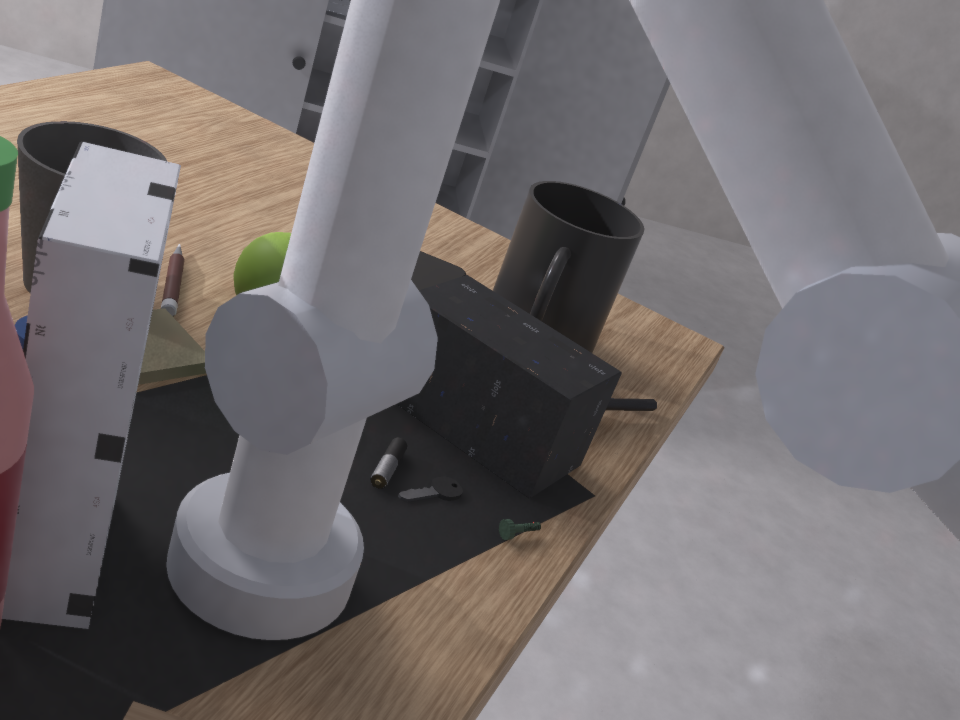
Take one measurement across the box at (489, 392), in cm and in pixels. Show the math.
True size ≈ 9.7 cm
Edges: (456, 446), (536, 319)
Apparent size = √((536 − 456)² + (446 − 319)²) = 150 px
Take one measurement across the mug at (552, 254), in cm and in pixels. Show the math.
True size ≈ 8.9 cm
Edges: (512, 237), (621, 284)
Apparent size = √((621 − 512)² + (284 − 237)²) = 119 px
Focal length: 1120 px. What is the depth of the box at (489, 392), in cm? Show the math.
Distance = focal length × true size ÷ apparent size = 1120 × 9.7 ÷ 150 = 72.4 cm
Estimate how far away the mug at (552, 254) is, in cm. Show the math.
Distance = focal length × true size ÷ apparent size = 1120 × 8.9 ÷ 119 = 83.8 cm
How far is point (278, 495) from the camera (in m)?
0.509
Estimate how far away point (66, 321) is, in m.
0.422
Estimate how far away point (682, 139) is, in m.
3.557
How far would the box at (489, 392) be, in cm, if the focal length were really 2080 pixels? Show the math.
Distance = focal length × true size ÷ apparent size = 2080 × 9.7 ÷ 150 = 134.5 cm
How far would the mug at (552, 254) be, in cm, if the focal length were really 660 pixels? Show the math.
Distance = focal length × true size ÷ apparent size = 660 × 8.9 ÷ 119 = 49.4 cm
